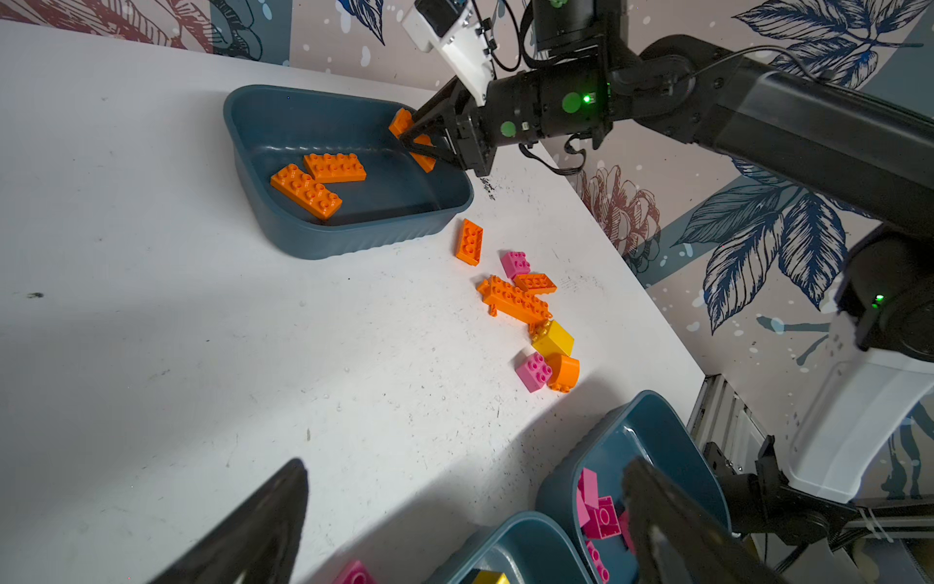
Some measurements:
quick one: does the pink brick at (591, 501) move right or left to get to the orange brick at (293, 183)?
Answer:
left
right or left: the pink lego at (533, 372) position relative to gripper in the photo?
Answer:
right
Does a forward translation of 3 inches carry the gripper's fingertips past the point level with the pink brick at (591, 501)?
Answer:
no
